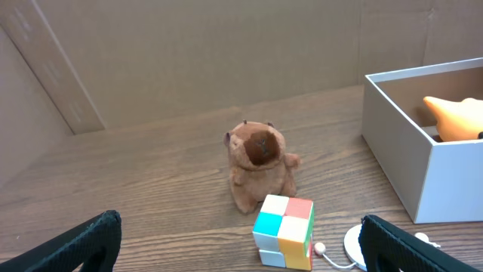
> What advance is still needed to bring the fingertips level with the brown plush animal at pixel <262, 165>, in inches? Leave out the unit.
7
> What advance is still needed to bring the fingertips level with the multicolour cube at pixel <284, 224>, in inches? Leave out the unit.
4
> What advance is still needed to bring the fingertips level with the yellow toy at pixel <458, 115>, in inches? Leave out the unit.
9
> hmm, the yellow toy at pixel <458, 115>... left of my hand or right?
right
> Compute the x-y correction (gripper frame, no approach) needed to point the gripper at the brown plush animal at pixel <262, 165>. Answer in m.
right 0.02; down 0.08
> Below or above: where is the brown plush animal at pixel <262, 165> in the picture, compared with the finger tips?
above
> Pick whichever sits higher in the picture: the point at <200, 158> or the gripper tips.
the point at <200, 158>
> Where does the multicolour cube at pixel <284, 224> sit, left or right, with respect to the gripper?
right
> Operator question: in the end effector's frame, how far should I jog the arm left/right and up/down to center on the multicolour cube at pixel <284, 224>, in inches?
right 2; down 4
